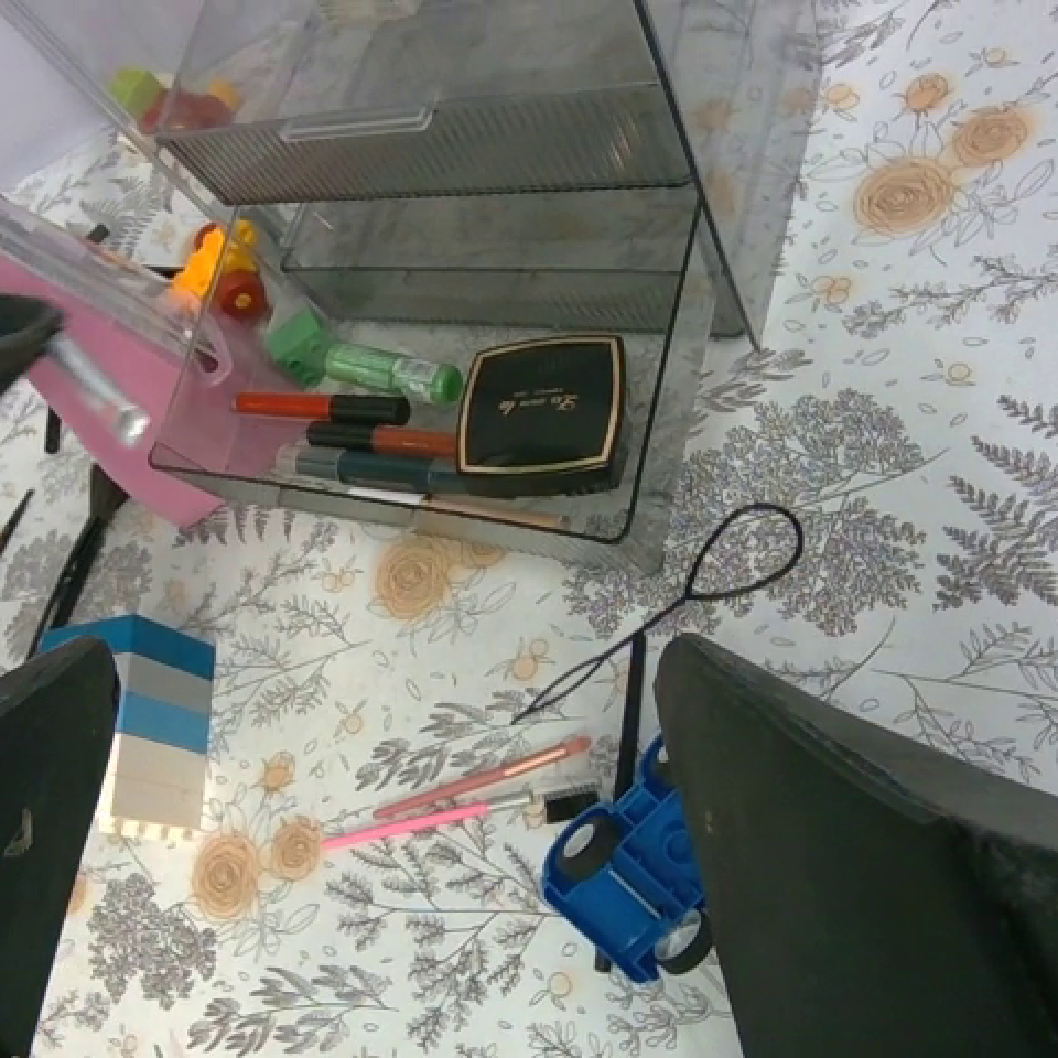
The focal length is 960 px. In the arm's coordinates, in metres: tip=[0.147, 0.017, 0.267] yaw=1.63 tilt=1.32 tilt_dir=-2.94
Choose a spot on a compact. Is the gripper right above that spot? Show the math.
Compact: at (547, 386)
Spot straight below the gripper: (727, 832)
Offset right in the picture: about -0.031 m
Offset up in the picture: about 0.164 m
Picture right, in the arm's axes = (cos(yaw), sin(yaw)) = (cos(1.63), sin(1.63)) = (-0.059, 0.998)
Picture up, in the arm's axes = (-sin(yaw), cos(yaw)) = (-0.998, -0.059)
Move = offset right * picture right + offset up * picture up = -0.031 * (-0.059, 0.998) + 0.164 * (-0.998, -0.059) = (-0.162, -0.041) m
New position = tip + move = (0.147, 0.017) + (-0.162, -0.041) = (-0.015, -0.024) m
Length of the move = sqrt((-0.162)^2 + (-0.041)^2) = 0.167 m
Lined up (within 0.02 m)? 0.167 >= 0.02, so no
